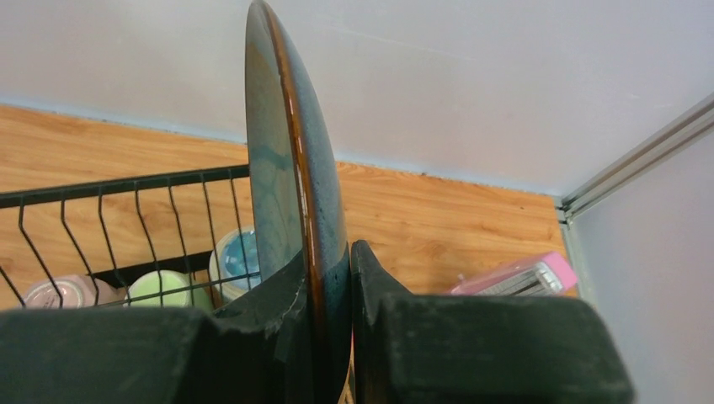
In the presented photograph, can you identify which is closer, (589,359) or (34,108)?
(589,359)

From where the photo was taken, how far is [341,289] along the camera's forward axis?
0.099 m

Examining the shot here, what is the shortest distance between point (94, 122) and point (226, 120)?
21.0cm

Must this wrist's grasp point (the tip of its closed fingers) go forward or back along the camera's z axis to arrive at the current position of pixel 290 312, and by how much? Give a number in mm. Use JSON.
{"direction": "back", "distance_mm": 77}

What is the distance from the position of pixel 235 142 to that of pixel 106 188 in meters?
0.340

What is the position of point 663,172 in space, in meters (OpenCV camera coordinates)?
(0.470, -0.042, 0.542)

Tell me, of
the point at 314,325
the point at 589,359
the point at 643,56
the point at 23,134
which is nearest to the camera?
the point at 589,359

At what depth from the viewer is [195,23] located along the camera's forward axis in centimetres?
43.2

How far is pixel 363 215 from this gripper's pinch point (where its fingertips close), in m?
0.436

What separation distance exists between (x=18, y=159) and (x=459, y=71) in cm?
62.8

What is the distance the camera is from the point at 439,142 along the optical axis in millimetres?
590

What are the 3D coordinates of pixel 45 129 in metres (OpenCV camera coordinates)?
(-0.468, -0.108, 0.544)

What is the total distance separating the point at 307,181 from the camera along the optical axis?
9.3 cm

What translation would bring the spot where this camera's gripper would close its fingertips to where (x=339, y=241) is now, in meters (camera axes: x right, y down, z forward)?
(0.002, -0.006, -0.047)

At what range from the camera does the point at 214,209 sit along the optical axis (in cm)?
53.6

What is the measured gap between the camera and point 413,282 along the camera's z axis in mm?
544

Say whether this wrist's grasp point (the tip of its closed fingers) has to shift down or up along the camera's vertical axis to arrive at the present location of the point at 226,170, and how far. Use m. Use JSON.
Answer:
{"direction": "up", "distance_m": 0.042}

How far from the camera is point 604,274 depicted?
616 millimetres

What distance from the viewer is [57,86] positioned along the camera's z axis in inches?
20.69

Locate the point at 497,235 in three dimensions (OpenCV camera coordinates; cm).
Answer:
(24.7, 6.1, 61.9)

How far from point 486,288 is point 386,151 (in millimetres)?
281

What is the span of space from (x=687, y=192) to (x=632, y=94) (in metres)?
0.163

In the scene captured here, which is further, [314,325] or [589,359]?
[314,325]

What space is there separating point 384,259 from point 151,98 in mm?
426

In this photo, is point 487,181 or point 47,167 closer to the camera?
point 47,167

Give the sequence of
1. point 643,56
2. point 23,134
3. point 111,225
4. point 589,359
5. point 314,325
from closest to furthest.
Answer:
point 589,359 < point 314,325 < point 643,56 < point 111,225 < point 23,134

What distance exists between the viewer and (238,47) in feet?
1.498
